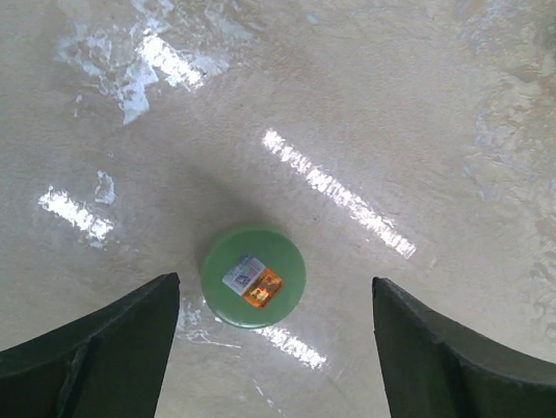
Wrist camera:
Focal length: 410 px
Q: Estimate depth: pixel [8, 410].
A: 6.1 cm
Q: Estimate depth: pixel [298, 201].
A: 20.4 cm
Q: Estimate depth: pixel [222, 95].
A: 18.9 cm
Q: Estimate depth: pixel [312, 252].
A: 21.0 cm
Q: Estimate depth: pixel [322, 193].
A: 20.6 cm
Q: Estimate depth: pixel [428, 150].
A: 21.3 cm
